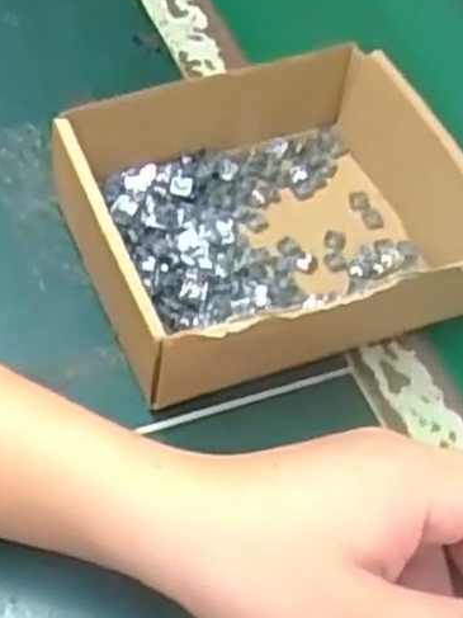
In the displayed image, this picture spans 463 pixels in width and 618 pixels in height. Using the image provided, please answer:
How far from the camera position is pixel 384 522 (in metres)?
0.286

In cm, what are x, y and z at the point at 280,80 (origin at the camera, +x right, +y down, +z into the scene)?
(2.3, -11.1, 45.9)

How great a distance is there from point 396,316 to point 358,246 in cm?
6.0

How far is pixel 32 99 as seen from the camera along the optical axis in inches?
22.48

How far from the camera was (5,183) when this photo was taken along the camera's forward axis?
444 millimetres

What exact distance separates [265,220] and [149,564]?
21.4 cm

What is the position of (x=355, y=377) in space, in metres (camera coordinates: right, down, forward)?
(0.057, 0.032, 0.413)

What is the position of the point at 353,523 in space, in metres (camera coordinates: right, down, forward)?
(0.039, 0.069, 0.285)

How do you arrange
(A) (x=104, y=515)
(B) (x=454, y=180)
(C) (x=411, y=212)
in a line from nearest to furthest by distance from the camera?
(A) (x=104, y=515) → (B) (x=454, y=180) → (C) (x=411, y=212)

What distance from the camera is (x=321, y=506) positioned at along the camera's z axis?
11.35 inches

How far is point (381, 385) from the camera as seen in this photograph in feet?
1.340

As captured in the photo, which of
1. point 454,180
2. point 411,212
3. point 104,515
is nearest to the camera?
point 104,515

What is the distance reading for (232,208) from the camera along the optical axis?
0.453m

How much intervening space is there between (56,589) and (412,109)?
0.866 feet

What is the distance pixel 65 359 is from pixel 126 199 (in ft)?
0.276

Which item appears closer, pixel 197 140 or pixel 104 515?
pixel 104 515

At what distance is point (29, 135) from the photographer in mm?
464

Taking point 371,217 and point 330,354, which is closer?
point 330,354

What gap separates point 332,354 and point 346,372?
0.037ft

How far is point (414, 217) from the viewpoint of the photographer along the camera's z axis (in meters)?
0.444

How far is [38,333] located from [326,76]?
7.74 inches

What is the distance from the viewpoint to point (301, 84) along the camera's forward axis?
1.532 ft
